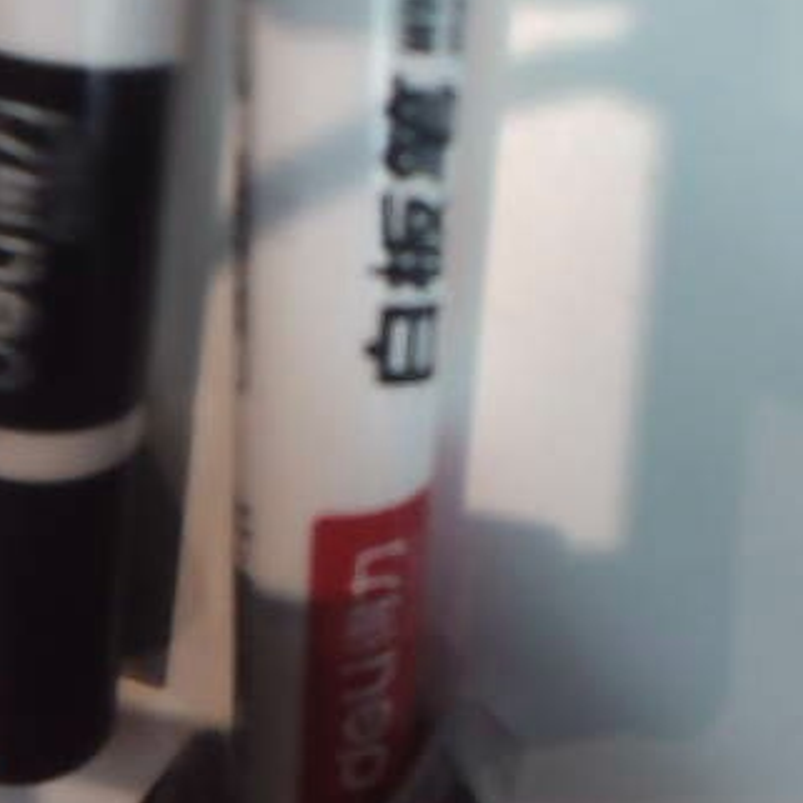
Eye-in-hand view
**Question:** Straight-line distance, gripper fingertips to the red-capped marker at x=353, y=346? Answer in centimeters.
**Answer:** 4.0

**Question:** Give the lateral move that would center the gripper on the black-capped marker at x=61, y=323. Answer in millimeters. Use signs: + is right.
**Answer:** -17

